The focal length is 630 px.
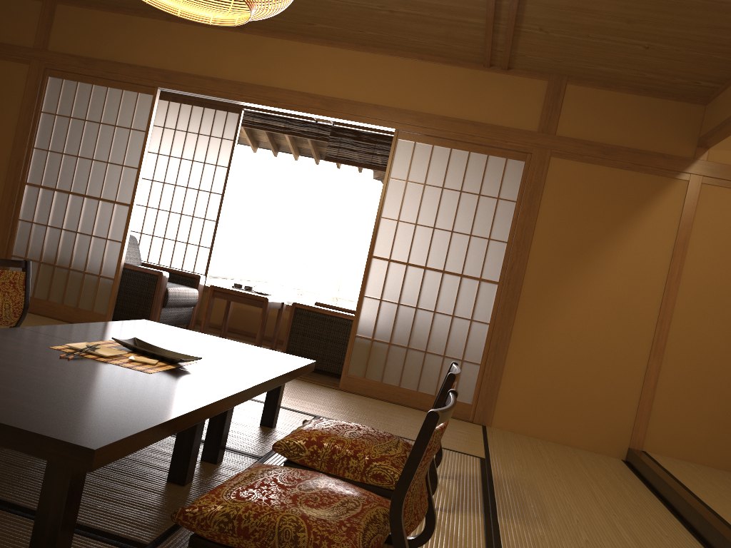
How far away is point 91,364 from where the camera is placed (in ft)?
7.02

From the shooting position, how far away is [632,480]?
3.75 m

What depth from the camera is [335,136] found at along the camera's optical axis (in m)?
6.46

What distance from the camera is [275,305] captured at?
18.3 ft

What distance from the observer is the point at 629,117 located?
4334 mm

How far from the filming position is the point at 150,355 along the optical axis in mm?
2474

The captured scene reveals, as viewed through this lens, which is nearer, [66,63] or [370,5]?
[370,5]

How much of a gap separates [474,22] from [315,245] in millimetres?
9004

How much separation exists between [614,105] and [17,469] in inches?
161

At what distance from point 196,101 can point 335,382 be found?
11.7ft

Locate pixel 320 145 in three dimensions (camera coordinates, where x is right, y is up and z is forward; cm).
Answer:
(-55, 176, 787)

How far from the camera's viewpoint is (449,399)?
198cm

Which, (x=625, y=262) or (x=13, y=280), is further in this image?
(x=625, y=262)

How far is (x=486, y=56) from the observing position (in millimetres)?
4293

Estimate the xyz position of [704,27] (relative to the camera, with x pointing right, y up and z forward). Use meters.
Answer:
(1.78, 1.36, 3.32)

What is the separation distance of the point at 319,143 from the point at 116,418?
6.57m

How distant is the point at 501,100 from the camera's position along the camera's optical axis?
447 centimetres

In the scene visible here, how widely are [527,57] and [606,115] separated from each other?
2.26ft

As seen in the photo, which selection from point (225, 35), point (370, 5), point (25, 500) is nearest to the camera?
point (25, 500)

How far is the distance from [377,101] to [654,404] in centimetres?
286

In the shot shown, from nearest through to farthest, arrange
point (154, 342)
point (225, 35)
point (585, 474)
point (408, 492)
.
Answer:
point (408, 492) < point (154, 342) < point (585, 474) < point (225, 35)

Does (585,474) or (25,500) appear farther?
(585,474)

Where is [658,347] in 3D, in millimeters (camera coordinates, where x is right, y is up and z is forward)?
(1974, -408, 4263)
